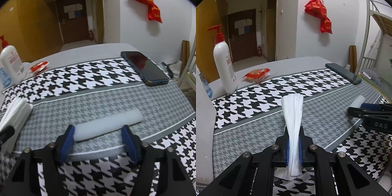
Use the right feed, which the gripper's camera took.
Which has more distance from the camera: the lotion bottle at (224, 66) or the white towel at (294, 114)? The lotion bottle.
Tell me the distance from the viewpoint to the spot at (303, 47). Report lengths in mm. 1189 mm.
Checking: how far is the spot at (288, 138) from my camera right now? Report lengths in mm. 94 mm.
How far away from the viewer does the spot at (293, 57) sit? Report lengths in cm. 130.9 cm.
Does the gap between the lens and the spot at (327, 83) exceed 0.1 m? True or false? True.
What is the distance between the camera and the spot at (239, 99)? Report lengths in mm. 205 mm.
